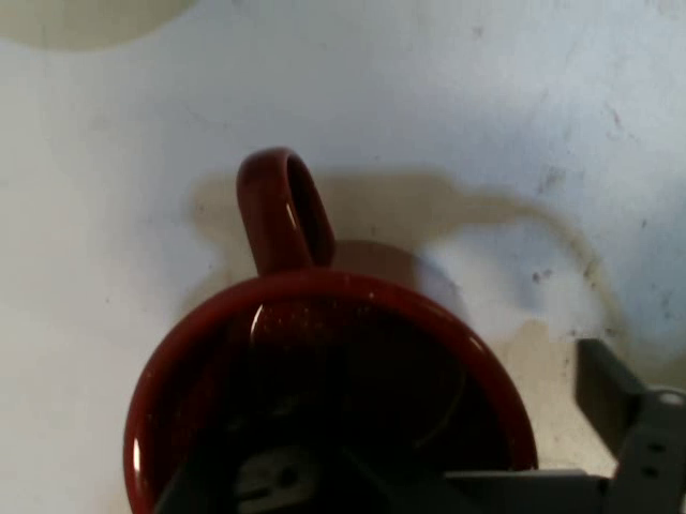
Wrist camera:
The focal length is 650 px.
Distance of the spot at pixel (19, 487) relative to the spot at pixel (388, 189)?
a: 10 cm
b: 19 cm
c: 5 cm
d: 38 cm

b

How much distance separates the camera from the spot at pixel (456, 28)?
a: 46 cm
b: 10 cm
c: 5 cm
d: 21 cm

d

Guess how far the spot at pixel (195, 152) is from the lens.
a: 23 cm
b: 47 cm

a

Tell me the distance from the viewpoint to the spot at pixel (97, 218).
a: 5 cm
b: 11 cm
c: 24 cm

c

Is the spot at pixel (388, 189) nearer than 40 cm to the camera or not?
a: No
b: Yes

b

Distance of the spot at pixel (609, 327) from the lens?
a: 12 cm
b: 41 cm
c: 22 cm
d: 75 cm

c

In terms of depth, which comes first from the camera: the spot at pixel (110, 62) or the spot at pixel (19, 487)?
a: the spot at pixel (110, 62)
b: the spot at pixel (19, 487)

a

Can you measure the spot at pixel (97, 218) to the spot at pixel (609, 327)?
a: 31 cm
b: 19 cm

b

